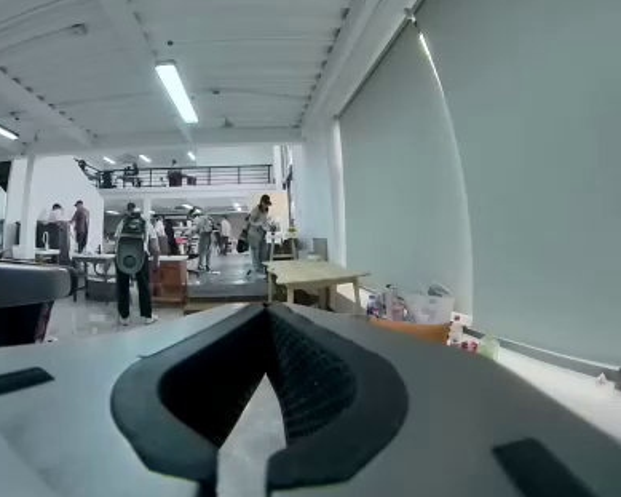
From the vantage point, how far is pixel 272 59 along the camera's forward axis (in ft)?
6.466

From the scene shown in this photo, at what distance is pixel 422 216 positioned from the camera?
1.747 meters

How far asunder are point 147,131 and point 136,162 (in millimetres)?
1479

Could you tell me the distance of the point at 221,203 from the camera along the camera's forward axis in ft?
15.035

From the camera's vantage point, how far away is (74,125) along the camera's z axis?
2.354 meters

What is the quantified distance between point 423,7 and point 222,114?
292.0 centimetres

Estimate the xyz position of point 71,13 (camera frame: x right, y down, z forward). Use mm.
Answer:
(-1847, -1732, 704)

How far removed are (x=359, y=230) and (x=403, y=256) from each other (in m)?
0.807

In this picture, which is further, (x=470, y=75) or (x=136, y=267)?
(x=136, y=267)

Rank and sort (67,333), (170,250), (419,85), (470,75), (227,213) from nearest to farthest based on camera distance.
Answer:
1. (470,75)
2. (419,85)
3. (67,333)
4. (170,250)
5. (227,213)

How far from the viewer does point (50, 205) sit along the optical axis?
3.103m

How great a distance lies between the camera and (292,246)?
4.163 meters

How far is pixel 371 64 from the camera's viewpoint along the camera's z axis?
1.780 meters

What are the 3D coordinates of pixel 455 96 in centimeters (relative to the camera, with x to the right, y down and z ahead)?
(89.5, -81.9, 115.8)

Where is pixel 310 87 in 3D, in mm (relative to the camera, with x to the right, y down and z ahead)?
(63, -2001, 2599)

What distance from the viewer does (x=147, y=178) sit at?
439.0 centimetres

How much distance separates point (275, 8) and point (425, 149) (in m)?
1.621

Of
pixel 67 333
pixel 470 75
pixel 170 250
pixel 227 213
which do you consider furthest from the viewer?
pixel 227 213

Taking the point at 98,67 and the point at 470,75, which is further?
the point at 98,67

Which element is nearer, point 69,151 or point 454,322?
point 454,322

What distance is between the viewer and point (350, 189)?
2.884m

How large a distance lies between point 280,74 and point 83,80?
239.3 centimetres

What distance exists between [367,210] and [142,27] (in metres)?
2.795
